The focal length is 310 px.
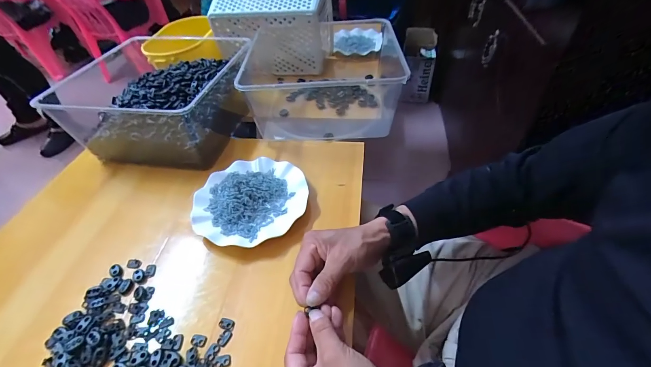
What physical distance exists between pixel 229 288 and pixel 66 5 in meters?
1.992

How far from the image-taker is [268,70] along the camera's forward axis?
83.1 cm

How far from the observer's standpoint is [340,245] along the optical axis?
0.352 metres

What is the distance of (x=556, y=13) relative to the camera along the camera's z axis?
0.467m

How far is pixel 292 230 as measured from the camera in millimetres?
481

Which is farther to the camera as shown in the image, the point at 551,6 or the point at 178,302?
the point at 551,6

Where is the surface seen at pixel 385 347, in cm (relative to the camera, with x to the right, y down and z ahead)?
(10.4, 28.4, 53.3)

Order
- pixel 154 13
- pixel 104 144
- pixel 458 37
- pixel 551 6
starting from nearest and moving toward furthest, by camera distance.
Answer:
pixel 551 6, pixel 104 144, pixel 458 37, pixel 154 13

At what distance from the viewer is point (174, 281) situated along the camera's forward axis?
43.3 cm

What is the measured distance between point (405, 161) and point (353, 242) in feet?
3.958

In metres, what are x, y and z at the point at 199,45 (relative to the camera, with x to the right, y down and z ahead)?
(-0.312, -0.341, 0.762)

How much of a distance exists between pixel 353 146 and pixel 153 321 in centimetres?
44.0

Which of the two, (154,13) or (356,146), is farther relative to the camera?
(154,13)

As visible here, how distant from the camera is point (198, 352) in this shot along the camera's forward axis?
0.361 m

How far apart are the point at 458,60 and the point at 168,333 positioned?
1.632m

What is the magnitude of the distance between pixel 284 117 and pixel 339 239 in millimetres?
417

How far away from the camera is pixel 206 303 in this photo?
40.6 centimetres

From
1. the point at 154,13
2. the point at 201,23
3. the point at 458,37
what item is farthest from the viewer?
the point at 154,13

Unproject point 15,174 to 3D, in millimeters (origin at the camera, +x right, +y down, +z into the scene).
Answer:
(-1634, -48, 1619)

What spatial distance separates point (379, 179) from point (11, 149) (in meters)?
1.886

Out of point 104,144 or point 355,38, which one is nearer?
point 104,144

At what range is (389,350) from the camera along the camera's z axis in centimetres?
52.8

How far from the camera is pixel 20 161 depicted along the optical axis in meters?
1.612
